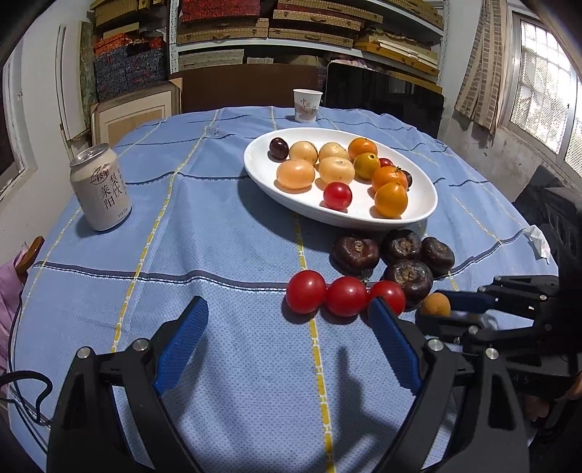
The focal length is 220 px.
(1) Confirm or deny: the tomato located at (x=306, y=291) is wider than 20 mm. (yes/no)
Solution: Yes.
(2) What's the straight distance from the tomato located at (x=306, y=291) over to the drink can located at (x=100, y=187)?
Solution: 227 mm.
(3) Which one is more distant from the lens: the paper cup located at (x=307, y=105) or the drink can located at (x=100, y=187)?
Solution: The paper cup.
